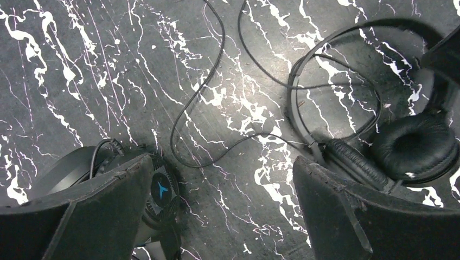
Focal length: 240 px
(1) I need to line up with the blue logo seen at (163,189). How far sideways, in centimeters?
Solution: Left: 6.5cm
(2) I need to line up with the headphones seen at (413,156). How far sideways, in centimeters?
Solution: Right: 17.5cm
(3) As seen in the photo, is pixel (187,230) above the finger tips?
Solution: No
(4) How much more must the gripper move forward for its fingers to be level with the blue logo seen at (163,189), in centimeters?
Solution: 3.2cm
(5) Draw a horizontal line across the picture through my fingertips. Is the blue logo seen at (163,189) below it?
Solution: Yes
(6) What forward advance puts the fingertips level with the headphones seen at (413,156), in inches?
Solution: 1.5in
